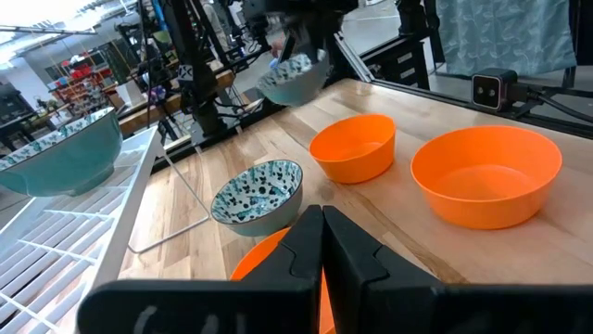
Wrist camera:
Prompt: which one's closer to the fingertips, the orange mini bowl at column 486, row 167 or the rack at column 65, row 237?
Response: the rack

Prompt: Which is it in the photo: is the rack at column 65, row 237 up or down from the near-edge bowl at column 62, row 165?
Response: down

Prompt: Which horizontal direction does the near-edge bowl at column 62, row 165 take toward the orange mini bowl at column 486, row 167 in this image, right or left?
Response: right

